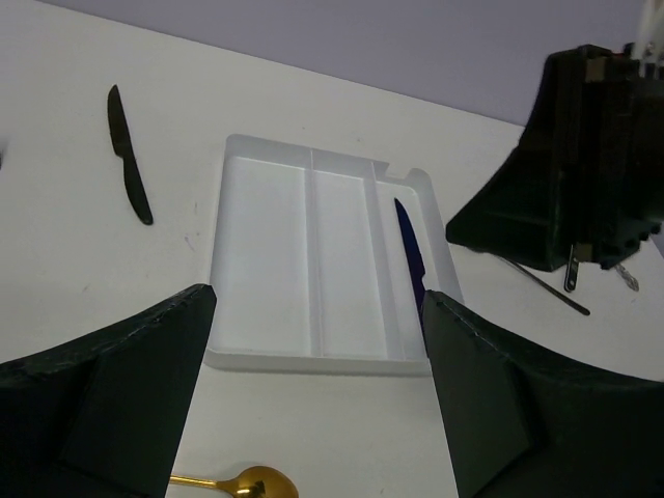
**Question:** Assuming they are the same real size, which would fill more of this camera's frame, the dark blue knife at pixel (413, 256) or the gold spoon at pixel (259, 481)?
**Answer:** the gold spoon

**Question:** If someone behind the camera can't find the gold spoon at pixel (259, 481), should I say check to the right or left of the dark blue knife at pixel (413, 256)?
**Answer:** left

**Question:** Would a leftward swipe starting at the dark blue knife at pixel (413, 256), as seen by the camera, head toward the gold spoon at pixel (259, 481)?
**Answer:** yes

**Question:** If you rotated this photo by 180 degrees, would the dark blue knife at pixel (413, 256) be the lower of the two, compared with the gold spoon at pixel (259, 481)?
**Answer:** yes

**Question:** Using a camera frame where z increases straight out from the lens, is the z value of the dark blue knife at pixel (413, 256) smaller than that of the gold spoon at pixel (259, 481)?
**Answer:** no

